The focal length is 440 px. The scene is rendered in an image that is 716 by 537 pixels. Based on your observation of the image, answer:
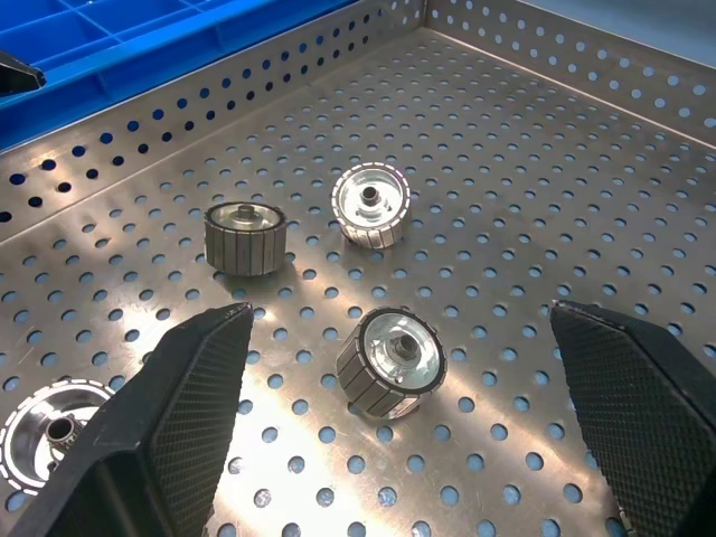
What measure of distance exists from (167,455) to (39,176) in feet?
0.804

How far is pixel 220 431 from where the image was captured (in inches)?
3.19

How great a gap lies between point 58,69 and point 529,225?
0.280 metres

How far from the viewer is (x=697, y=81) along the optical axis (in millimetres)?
305

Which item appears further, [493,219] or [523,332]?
[493,219]

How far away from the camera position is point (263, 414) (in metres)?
0.189

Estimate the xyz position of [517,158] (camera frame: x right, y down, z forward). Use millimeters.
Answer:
(118, -74, 308)

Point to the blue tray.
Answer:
[134,33]

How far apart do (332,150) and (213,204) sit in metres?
0.091

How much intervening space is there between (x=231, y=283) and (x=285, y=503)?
111 millimetres

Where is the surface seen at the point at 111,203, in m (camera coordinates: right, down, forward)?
(-0.145, -0.037, 0.269)

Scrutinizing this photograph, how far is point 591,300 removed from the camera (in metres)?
0.233

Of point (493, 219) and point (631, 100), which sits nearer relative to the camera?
point (493, 219)

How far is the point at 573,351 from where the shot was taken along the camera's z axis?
92 millimetres

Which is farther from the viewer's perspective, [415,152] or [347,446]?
[415,152]

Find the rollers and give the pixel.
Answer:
(392,360)

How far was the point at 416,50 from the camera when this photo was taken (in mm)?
397

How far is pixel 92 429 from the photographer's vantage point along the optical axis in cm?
6.0

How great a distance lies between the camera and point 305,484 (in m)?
0.172
